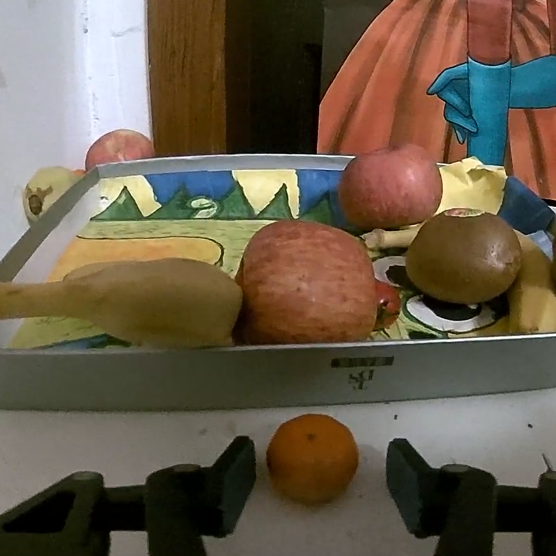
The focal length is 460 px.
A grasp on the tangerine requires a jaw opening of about 1.2 inches.
